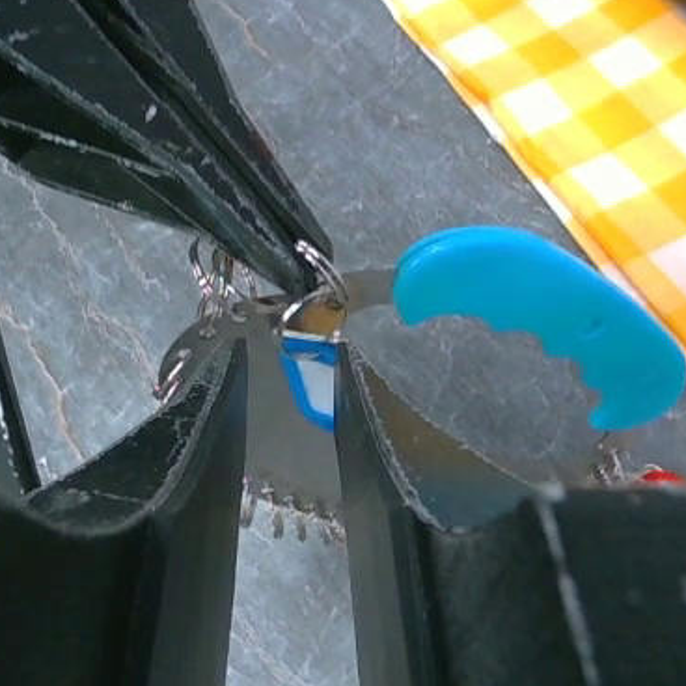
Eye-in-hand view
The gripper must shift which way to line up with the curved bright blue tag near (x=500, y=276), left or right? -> right
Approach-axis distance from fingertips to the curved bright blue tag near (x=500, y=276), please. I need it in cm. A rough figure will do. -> 2 cm
